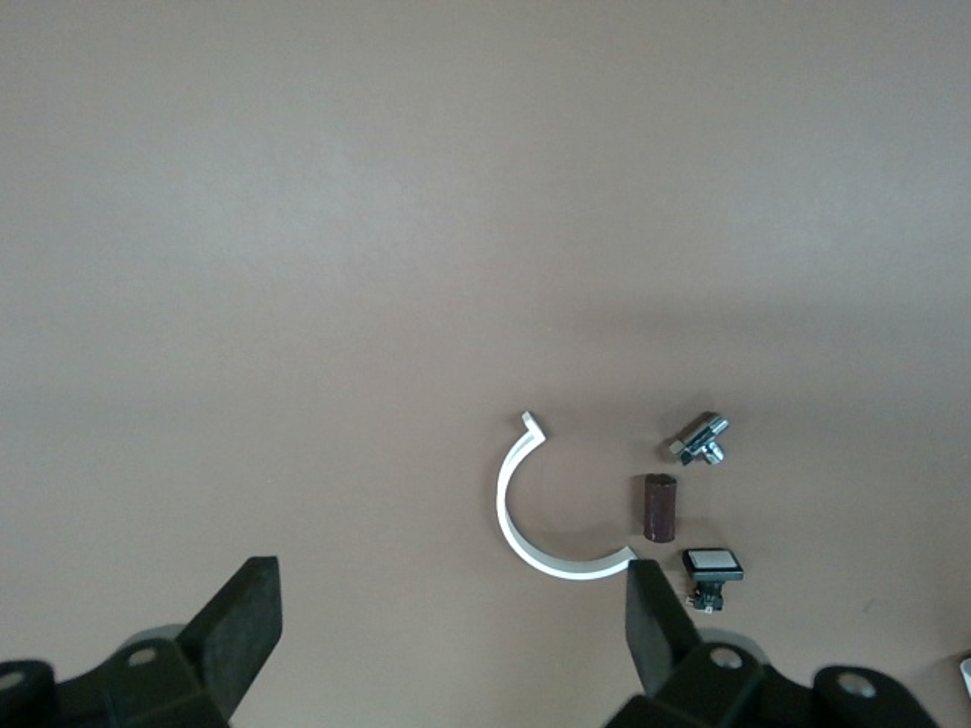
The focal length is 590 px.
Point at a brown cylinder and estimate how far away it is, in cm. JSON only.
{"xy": [659, 484], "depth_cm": 56.3}
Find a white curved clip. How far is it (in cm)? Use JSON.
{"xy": [612, 564], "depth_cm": 58.2}
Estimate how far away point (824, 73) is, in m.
0.509
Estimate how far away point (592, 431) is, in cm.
57.4
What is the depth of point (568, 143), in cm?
52.4
